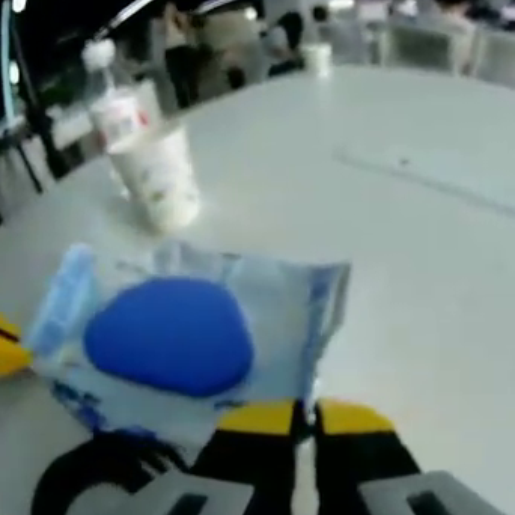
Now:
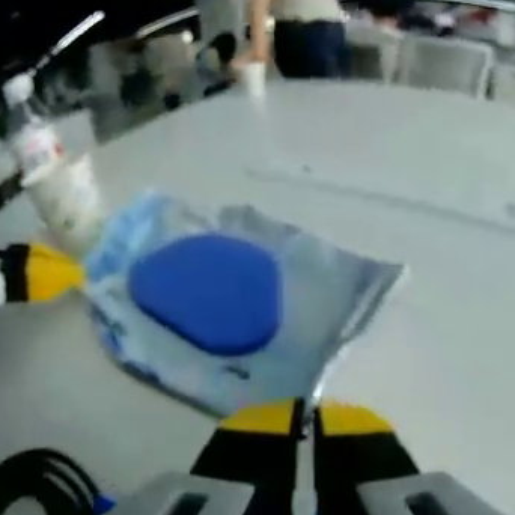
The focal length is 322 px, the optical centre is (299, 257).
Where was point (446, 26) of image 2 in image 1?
[513, 19]
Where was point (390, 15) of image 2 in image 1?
[458, 3]
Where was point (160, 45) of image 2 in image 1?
[223, 21]
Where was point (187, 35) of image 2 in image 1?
[251, 12]
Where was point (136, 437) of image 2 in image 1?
hidden
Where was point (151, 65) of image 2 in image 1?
[213, 40]
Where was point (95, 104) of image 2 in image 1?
[157, 78]
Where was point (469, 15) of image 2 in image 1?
out of view
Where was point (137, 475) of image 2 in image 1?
hidden
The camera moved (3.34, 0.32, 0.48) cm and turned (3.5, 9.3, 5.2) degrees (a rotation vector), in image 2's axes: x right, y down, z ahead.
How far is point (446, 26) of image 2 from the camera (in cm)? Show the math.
In image 1: (513, 19)
Lens distortion: too large to triangulate
Estimated depth ≈ 366.1 cm
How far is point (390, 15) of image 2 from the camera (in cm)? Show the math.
In image 1: (458, 3)
Lens distortion: too large to triangulate
Estimated depth ≈ 157.9 cm
